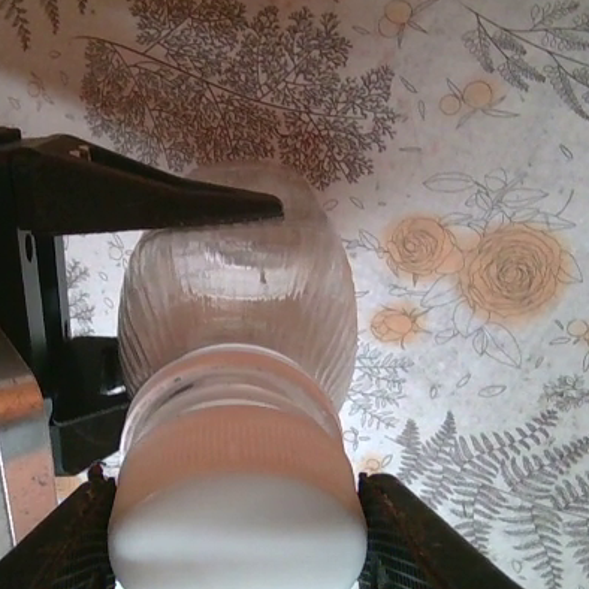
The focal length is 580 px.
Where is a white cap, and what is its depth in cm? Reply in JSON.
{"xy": [238, 523], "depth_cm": 8.5}
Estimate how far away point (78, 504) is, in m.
0.08
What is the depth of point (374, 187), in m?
0.26
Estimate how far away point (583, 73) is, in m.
0.23
